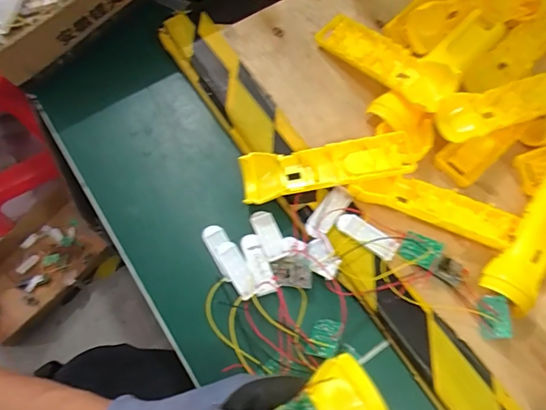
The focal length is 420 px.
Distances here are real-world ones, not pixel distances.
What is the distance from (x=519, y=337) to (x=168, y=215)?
0.337 m

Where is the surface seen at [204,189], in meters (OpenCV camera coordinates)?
(-0.069, -0.016, 0.427)

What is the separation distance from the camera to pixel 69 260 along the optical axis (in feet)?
3.687

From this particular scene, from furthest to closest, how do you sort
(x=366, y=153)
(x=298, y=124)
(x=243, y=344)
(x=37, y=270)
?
(x=37, y=270), (x=298, y=124), (x=366, y=153), (x=243, y=344)

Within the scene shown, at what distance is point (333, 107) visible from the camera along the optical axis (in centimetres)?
46.3

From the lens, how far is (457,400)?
0.353 m

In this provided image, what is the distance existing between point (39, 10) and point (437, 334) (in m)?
0.522

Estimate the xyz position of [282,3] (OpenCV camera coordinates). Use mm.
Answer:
(12, -242, 508)

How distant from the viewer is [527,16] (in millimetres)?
482

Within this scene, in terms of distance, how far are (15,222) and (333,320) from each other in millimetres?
1057

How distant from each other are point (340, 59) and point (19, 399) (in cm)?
43.2

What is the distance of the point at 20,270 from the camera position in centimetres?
109.8

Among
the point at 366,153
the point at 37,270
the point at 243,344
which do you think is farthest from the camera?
the point at 37,270

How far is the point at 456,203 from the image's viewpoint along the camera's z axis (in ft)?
1.321

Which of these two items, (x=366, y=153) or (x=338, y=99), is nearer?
(x=366, y=153)

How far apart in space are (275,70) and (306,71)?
35 millimetres

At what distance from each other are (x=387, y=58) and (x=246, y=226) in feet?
0.756

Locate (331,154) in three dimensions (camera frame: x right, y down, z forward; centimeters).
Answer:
(5.7, -4.9, 41.1)

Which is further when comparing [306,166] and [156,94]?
[156,94]

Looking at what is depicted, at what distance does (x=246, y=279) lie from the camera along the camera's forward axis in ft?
1.261

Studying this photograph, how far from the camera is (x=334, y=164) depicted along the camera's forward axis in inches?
16.31

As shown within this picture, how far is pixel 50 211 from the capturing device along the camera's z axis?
114.7 centimetres

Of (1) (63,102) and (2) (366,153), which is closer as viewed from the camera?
(2) (366,153)
